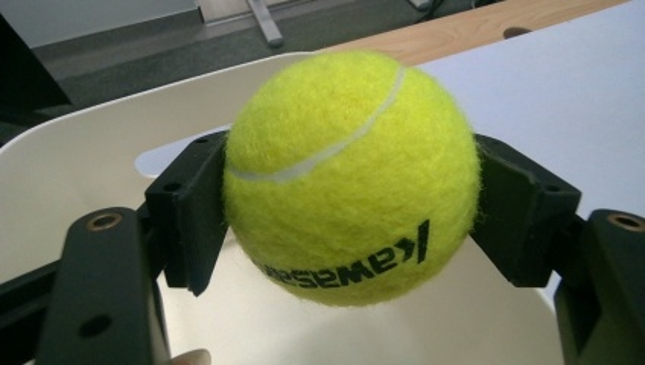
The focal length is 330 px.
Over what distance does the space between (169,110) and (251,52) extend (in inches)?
56.64

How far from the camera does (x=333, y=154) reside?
0.241ft

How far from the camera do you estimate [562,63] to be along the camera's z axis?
404mm

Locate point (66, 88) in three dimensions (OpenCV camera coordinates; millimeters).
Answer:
(-1058, -388, 1352)

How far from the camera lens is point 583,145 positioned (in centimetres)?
33.3

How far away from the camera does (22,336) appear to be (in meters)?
0.07

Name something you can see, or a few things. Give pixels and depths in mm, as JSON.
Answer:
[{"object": "tennis ball", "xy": [350, 175], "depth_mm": 73}]

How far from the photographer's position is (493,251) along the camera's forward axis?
94 mm

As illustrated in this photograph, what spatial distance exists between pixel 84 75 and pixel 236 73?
5.271 ft

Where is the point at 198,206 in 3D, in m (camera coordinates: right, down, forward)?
(-0.030, 0.006, 0.081)

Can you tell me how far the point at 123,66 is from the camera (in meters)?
1.43

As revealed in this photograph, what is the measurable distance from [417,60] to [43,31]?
1715 millimetres

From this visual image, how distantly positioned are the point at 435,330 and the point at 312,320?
85mm

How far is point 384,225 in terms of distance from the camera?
0.245ft

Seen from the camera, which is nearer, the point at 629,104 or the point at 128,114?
the point at 128,114

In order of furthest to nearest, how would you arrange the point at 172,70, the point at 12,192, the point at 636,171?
the point at 172,70 > the point at 636,171 > the point at 12,192

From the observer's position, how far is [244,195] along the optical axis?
86mm

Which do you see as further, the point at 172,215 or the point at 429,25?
the point at 429,25
